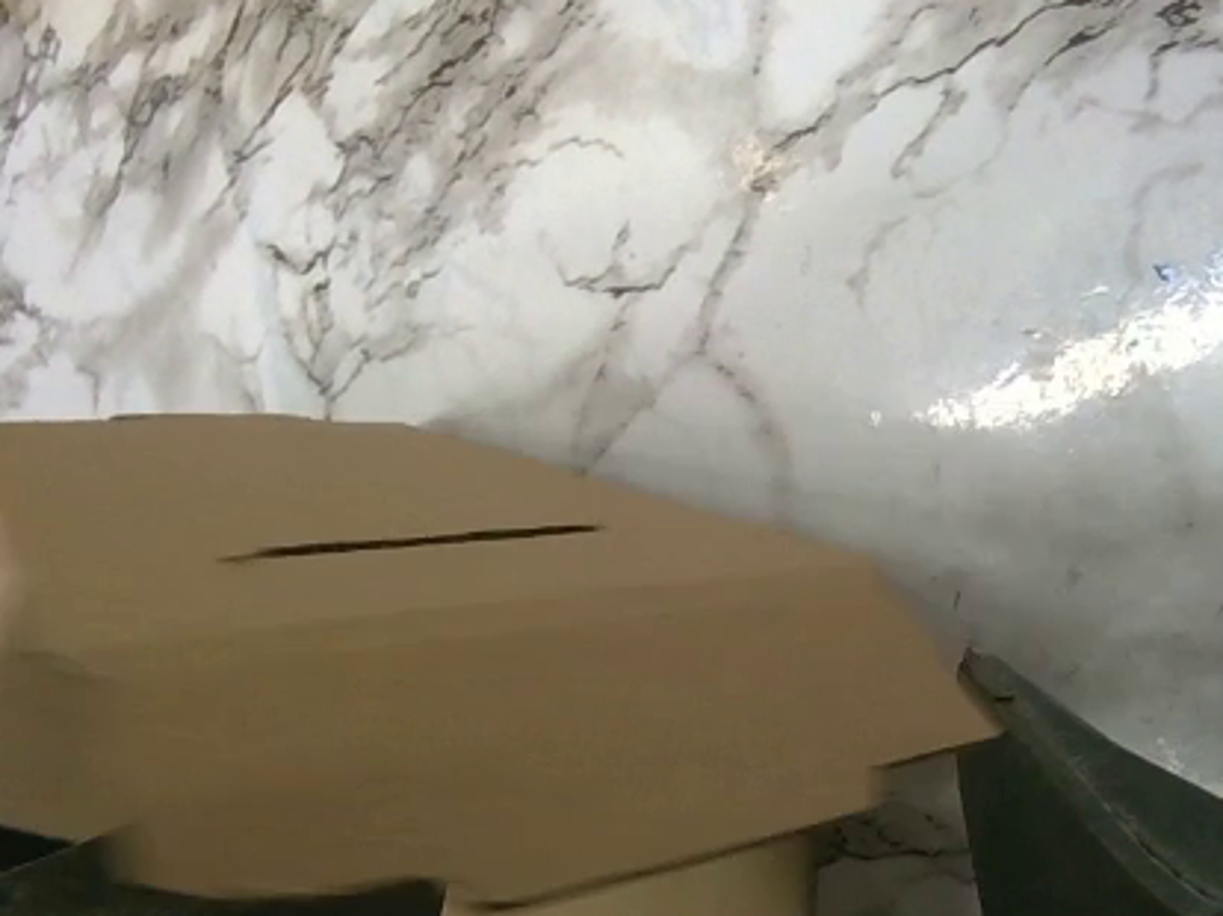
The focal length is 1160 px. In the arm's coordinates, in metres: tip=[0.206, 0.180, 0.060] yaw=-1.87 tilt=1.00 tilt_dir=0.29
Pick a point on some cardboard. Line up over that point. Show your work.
Cardboard: at (193, 698)
Where the gripper would land: (909, 634)
Gap right in the picture ≈ 0.008 m (measured parallel to the ground, though from here the point appears left of the landing spot)
Gap up in the picture ≈ 0.012 m (measured parallel to the ground, though from here the point appears below the landing spot)
Picture right, in the arm's axes = (cos(yaw), sin(yaw)) = (cos(-1.87), sin(-1.87)) = (-0.295, -0.956)
Picture up, in the arm's axes = (-sin(yaw), cos(yaw)) = (0.956, -0.295)
Move = gap right · picture right + gap up · picture up = 0.008 · (-0.295, -0.956) + 0.012 · (0.956, -0.295) = (0.009, -0.011) m
Target = tip + move = (0.206, 0.180) + (0.009, -0.011) = (0.215, 0.169) m
Distance to move = √(0.009² + (-0.011)²) = 0.014 m
Lined up before the move (within 0.02 m)? 0.014 < 0.02, so yes
